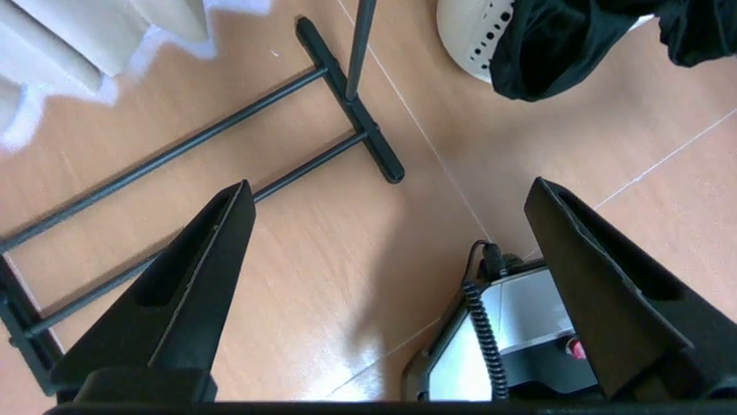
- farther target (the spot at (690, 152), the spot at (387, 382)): The spot at (690, 152)
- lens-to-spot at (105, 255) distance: 73 cm
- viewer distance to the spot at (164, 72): 79 cm
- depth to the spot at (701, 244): 86 cm
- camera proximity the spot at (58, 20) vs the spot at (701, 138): The spot at (58, 20)
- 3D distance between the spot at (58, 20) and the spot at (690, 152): 128 cm
